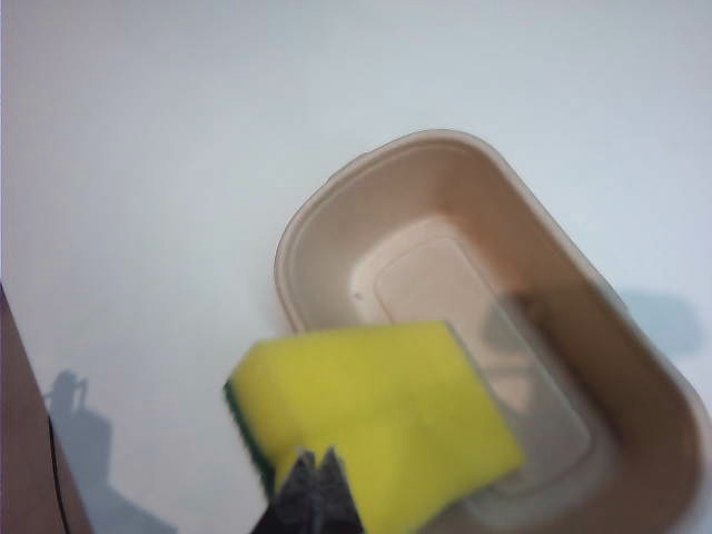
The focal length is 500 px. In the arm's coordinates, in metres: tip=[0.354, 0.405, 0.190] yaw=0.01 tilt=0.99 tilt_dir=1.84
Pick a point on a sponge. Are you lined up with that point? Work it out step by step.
Sponge: pixel (394, 395)
Going straight down, the gripper lands at: (428, 468)
Gap right in the picture: about -0.012 m
Gap up in the picture: about 0.023 m
Picture right, in the arm's axes = (cos(yaw), sin(yaw)) = (cos(0.01), sin(0.01)) = (1.000, 0.010)
Picture up, in the arm's axes = (-sin(yaw), cos(yaw)) = (-0.010, 1.000)
Move = gap right * picture right + gap up * picture up = -0.012 * (1.000, 0.010) + 0.023 * (-0.010, 1.000) = (-0.012, 0.023) m
New position = tip + move = (0.354, 0.405) + (-0.012, 0.023) = (0.342, 0.428) m
Distance to move = sqrt((-0.012)^2 + 0.023^2) = 0.026 m
Lined up (within 0.02 m)? 0.026 >= 0.02, so no
